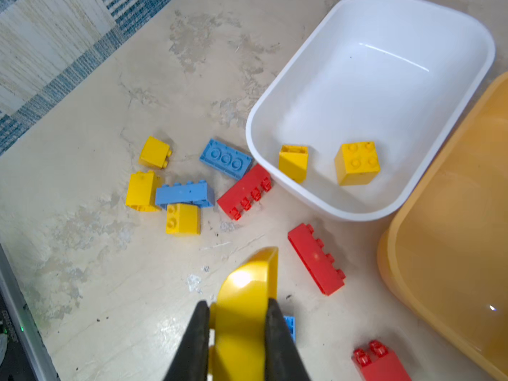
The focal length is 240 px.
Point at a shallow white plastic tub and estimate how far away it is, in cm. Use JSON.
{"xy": [386, 71], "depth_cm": 31.6}
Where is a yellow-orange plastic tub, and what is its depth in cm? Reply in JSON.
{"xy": [482, 246], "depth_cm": 23.6}
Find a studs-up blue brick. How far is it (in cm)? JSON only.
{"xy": [220, 156], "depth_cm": 31.7}
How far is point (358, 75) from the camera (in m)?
0.323
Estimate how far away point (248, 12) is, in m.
0.403
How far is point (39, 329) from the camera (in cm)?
29.6
